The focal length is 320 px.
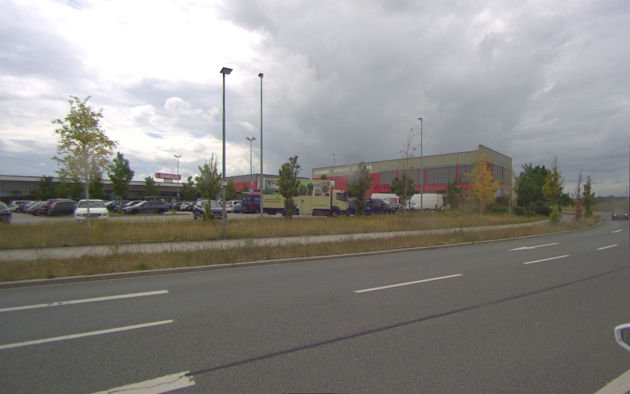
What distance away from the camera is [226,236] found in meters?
13.8

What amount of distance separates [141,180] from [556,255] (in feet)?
267

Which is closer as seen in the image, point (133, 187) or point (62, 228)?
point (62, 228)

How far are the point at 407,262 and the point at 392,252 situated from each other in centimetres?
222

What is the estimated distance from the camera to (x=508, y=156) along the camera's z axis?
73666 mm

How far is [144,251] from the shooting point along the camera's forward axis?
940 centimetres

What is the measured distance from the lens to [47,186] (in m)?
61.7

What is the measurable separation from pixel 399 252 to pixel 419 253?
69cm

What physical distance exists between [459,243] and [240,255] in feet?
30.1

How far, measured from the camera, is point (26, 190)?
63496 millimetres

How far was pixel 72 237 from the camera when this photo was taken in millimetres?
12031

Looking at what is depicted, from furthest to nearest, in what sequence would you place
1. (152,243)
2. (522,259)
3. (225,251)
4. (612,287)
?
(152,243) → (225,251) → (522,259) → (612,287)

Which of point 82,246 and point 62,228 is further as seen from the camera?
point 62,228

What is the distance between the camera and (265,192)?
2854 cm

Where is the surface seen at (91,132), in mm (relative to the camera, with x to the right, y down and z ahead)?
(-9029, -2587, 12927)

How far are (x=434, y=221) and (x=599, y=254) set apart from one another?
1361 cm

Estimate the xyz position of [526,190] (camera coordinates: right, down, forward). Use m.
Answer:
(30.52, -1.18, 47.25)

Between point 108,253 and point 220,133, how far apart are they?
22.3 ft

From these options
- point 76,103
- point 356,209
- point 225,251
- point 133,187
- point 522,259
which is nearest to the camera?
point 522,259

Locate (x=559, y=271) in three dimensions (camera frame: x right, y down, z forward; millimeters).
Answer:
(5456, 1558, 7291)

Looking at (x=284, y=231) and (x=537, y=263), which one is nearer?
(x=537, y=263)

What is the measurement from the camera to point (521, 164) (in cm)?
5288

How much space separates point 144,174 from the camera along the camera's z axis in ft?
243
